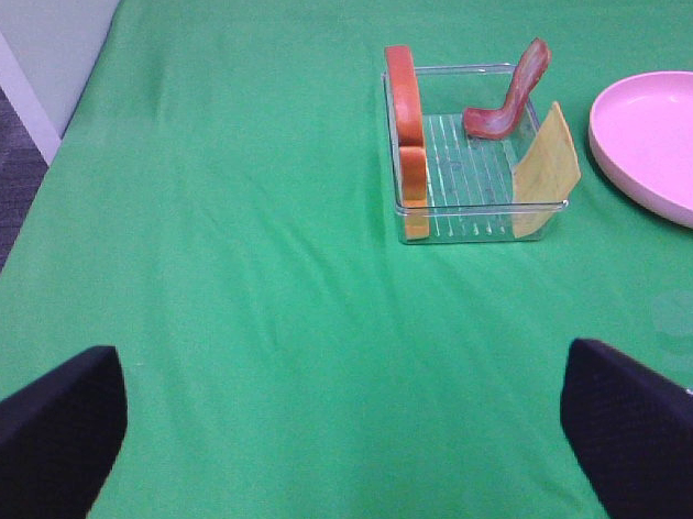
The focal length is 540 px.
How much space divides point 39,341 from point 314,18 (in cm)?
49.7

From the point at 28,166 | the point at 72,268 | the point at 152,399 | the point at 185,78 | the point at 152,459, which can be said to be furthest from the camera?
the point at 28,166

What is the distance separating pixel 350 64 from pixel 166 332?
0.377 metres

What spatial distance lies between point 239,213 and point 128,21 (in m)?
0.382

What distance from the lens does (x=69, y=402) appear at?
0.098 meters

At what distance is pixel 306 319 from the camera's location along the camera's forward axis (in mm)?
414

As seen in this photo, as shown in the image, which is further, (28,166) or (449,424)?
(28,166)

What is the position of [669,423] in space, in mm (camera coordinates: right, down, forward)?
(51, 26, 88)

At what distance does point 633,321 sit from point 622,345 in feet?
0.080

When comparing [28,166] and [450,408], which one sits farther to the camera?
[28,166]

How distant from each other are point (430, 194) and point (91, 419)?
0.415 meters

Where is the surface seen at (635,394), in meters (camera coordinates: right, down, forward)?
(0.050, 0.023, 0.097)

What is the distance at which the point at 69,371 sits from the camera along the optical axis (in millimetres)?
103

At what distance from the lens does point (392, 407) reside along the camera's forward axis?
37.1 cm

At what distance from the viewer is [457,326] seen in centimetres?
40.8

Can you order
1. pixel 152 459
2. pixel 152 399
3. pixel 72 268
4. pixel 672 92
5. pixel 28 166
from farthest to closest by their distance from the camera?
pixel 28 166, pixel 672 92, pixel 72 268, pixel 152 399, pixel 152 459

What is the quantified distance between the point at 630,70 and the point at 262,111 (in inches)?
16.04

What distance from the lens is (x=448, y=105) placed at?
22.43 inches

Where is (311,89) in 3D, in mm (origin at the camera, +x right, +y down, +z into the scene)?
(-38, -188, 593)

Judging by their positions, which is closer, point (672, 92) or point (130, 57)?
point (672, 92)

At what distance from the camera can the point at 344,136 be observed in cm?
54.3

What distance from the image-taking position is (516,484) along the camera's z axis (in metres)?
0.341

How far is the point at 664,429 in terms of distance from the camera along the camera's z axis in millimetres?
89
